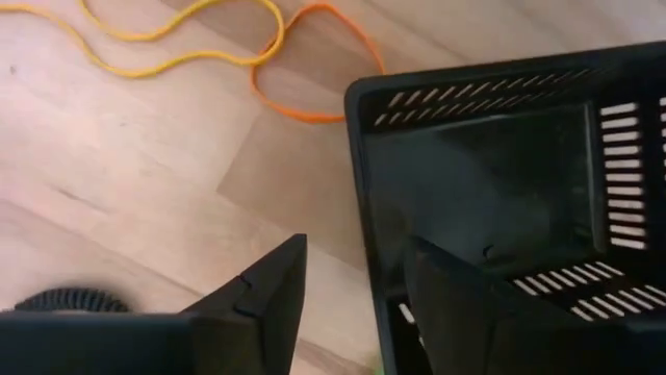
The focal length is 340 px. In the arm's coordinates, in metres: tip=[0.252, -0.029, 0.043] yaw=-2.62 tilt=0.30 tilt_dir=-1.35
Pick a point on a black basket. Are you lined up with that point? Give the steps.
Black basket: pixel (510, 170)
Going straight down, the gripper lands at: (341, 218)
Offset right in the picture ≈ 0.090 m
Offset up in the picture ≈ 0.024 m
Picture right, in the arm's axes = (cos(yaw), sin(yaw)) = (cos(-2.62), sin(-2.62)) = (-0.867, -0.498)
Picture up, in the arm's axes = (-sin(yaw), cos(yaw)) = (0.498, -0.867)
Move = offset right · picture right + offset up · picture up = 0.090 · (-0.867, -0.498) + 0.024 · (0.498, -0.867) = (-0.066, -0.066) m
New position = tip + move = (0.252, -0.029) + (-0.066, -0.066) = (0.186, -0.095) m
Distance to move = √((-0.066)² + (-0.066)²) = 0.093 m
Lined up (within 0.02 m)? 0.093 ≥ 0.02, so no
